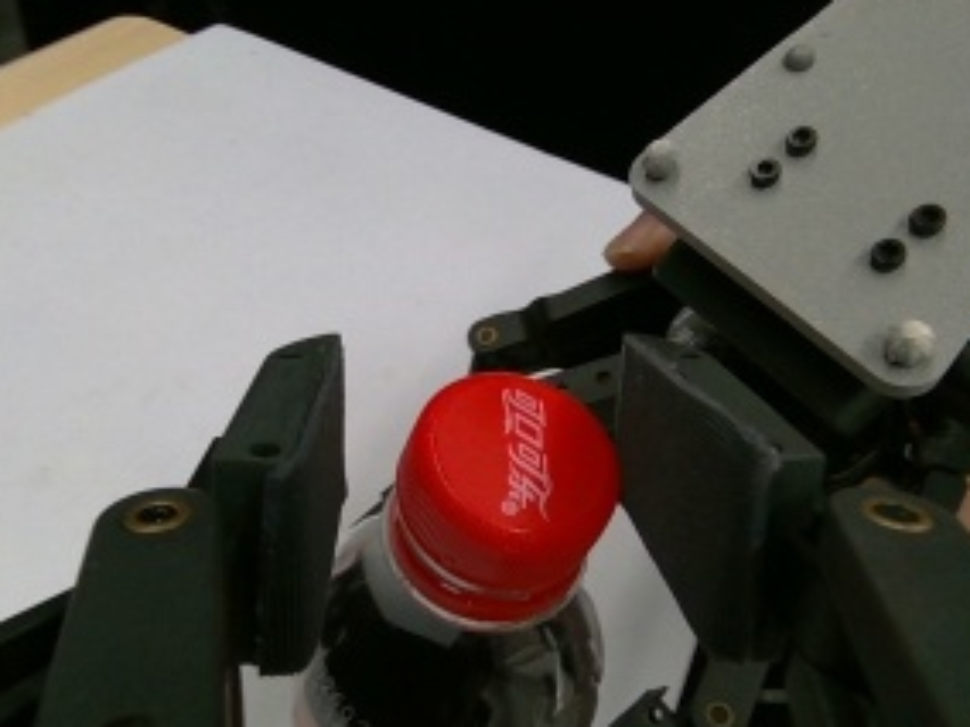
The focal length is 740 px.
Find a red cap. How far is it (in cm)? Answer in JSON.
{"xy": [510, 493], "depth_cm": 10.6}
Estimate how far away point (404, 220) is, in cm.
45.9
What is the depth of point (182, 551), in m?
0.07
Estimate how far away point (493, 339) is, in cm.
18.5
